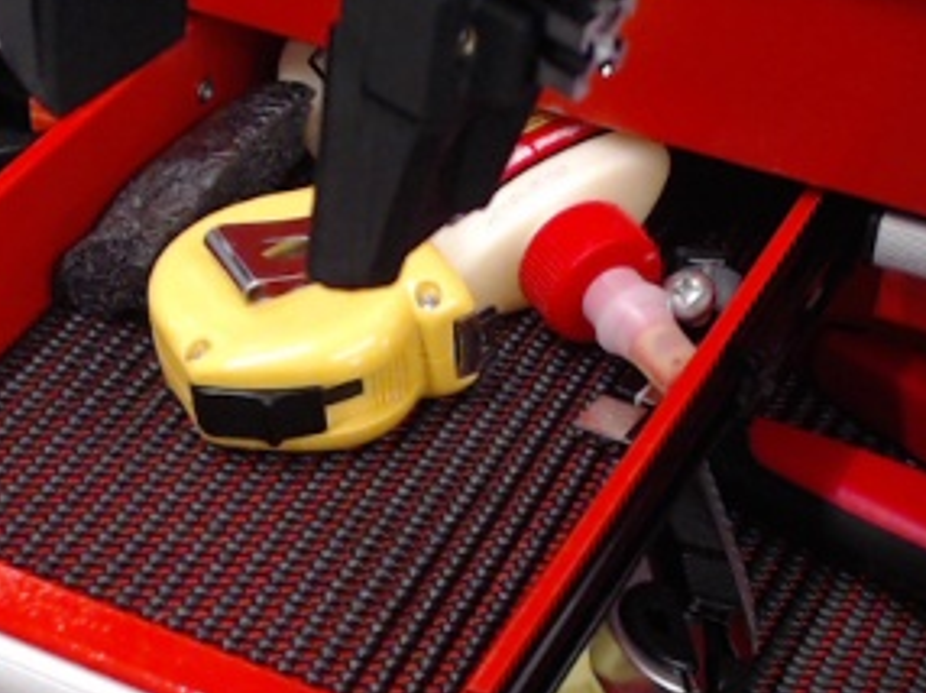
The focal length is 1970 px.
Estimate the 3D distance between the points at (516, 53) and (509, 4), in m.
0.005
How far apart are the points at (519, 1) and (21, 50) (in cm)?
8.0
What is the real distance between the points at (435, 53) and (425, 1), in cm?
0.6
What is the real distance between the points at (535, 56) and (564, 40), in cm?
0.5
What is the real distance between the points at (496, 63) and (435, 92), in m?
0.008
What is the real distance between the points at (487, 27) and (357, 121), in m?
0.018
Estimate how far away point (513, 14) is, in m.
0.206
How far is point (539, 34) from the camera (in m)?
0.205
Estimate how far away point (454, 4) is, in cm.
20.0
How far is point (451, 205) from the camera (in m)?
0.246
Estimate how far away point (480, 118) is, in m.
0.238
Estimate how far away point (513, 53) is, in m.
0.209
